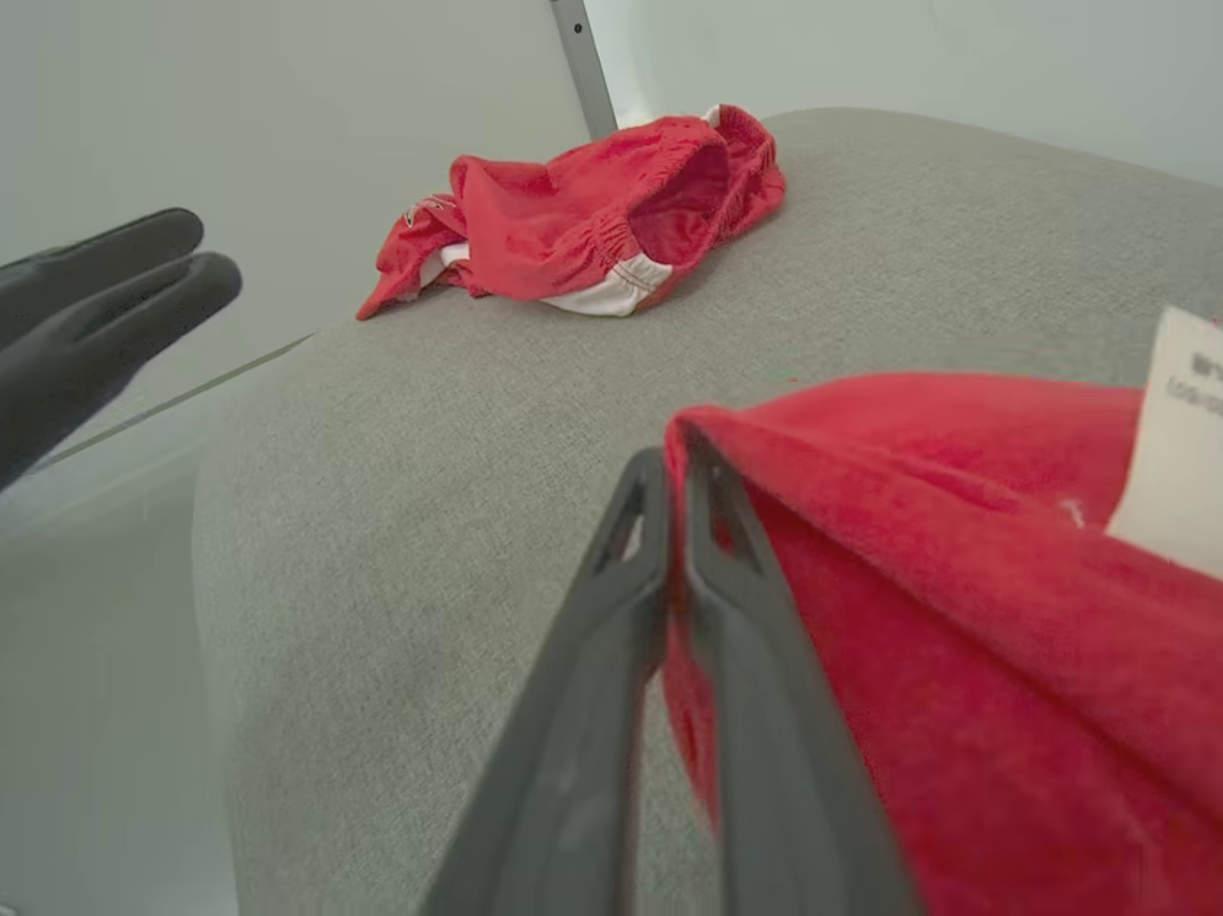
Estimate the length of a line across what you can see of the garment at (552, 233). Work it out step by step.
True size: about 23.9 cm
Endpoints: (378, 268), (783, 189)
Apparent size = sqrt((783 - 378)^2 + (268 - 189)^2) = 413 px
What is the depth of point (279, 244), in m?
0.93
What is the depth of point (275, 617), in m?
0.27
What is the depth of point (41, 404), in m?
0.13
